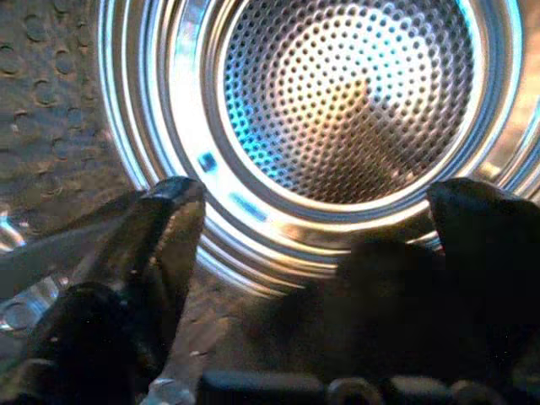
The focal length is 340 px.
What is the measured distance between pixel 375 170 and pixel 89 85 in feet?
1.207

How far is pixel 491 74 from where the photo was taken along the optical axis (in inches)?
15.33

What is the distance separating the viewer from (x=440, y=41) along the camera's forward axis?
39.7 cm

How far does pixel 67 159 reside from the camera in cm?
37.9

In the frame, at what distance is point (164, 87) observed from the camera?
17.28 inches

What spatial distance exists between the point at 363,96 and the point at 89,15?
1.070 feet

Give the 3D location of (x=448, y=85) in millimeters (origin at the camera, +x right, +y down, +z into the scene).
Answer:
(215, -136, 409)

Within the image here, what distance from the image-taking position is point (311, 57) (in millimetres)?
438

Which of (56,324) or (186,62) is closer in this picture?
(56,324)

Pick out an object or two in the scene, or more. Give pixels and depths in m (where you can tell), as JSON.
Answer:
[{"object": "perforated back wall", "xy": [353, 93], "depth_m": 0.439}, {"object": "dark cloth", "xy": [380, 313]}]

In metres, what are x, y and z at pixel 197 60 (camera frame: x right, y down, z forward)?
(-0.093, -0.177, 0.438)

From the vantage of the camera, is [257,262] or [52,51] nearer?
[52,51]

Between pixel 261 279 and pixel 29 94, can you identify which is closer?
pixel 29 94

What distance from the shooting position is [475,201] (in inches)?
3.19

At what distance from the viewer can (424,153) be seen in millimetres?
442

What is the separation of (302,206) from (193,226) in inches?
16.46

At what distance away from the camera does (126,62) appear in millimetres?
409
